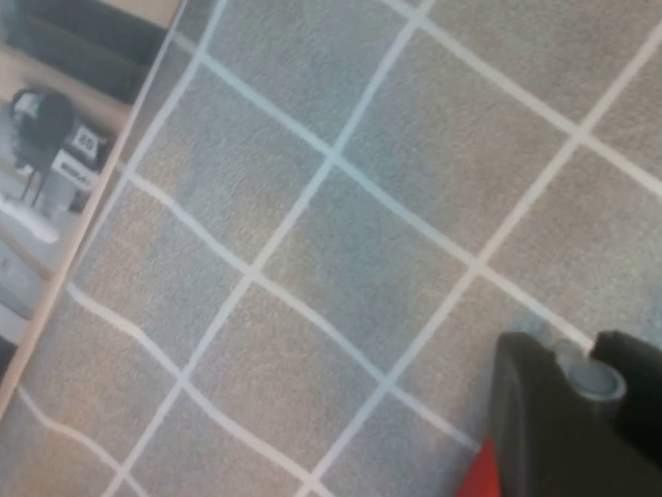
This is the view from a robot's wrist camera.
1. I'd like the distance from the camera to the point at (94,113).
17.6 centimeters
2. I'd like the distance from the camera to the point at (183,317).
18.1 centimeters
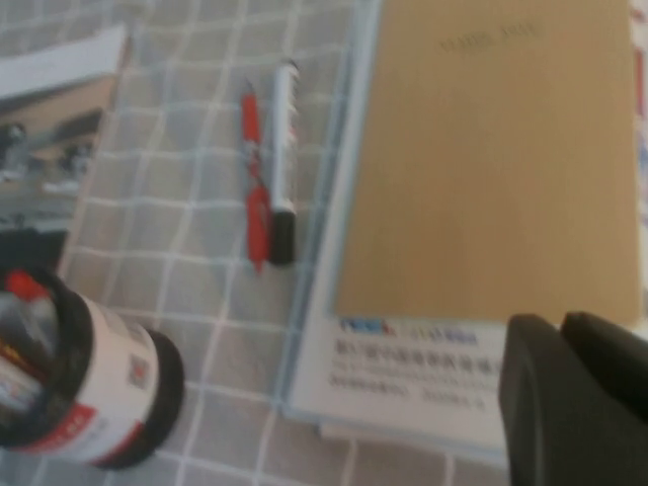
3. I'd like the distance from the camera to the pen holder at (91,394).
29.1 centimeters
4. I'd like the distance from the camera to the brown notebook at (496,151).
32.8 centimeters
